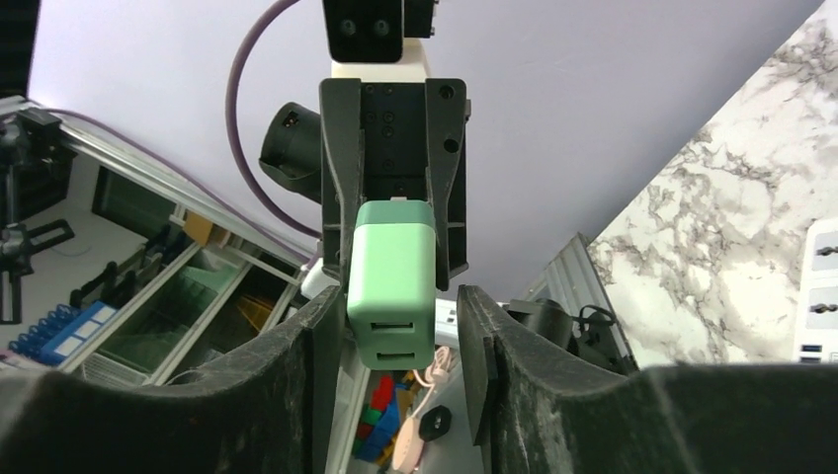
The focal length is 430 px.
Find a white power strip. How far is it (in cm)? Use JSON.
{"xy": [815, 325], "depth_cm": 31.4}
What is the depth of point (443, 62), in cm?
62.5
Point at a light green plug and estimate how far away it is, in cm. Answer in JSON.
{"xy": [391, 298], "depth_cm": 12.0}
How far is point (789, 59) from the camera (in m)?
0.51
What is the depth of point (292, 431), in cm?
8.6
